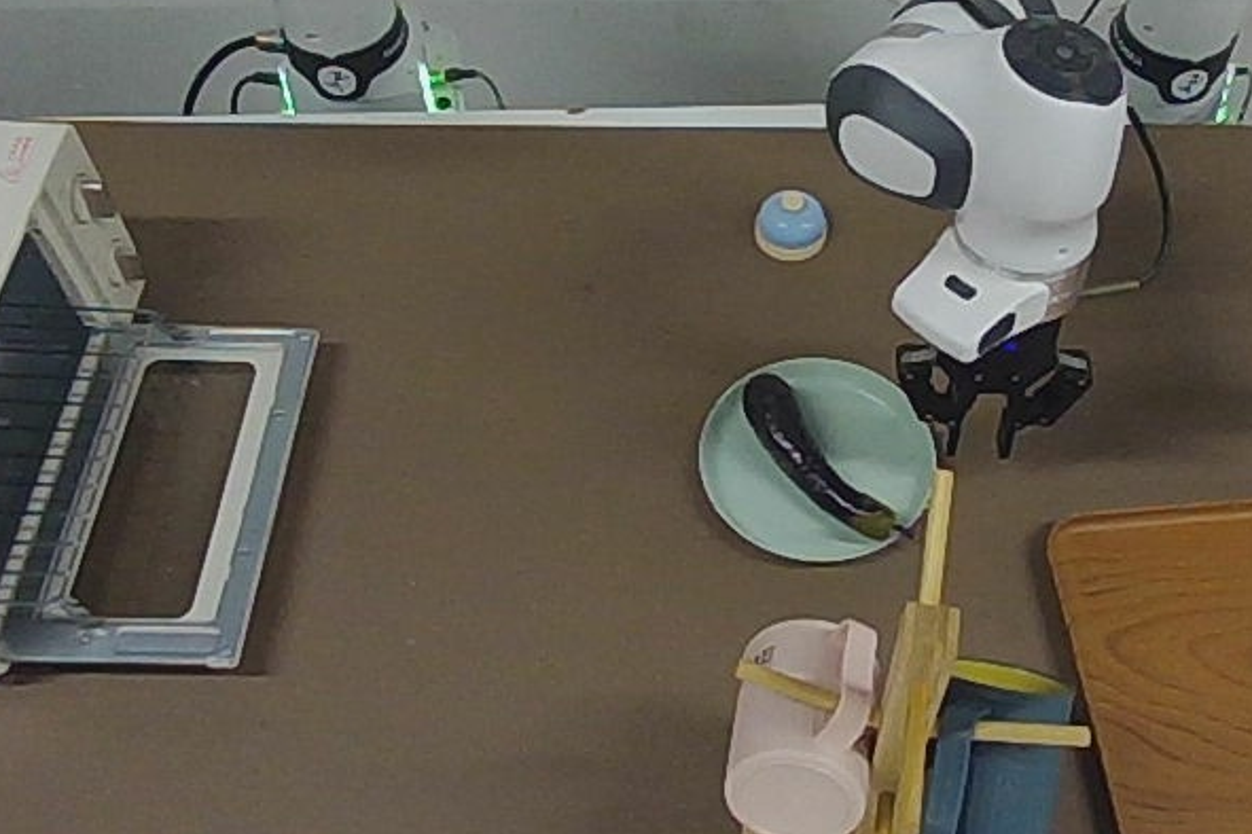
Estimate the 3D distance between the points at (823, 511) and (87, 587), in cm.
53.6
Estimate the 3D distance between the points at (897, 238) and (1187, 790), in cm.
52.4
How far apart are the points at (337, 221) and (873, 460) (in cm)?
53.1
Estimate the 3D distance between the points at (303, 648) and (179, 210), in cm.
46.4
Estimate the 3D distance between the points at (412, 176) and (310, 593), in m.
0.425
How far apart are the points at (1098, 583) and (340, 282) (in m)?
0.678
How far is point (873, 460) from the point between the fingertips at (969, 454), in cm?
8.3
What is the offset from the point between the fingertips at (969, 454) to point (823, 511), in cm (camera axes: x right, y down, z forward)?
-11.0, 4.4, 1.1
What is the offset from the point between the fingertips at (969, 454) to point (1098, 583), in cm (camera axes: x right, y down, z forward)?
9.2, 9.4, -1.9
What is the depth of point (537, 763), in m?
0.887
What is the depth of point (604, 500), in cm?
100.9
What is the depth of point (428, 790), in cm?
87.6
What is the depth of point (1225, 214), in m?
1.184
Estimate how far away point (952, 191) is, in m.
0.765
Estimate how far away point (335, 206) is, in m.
1.179
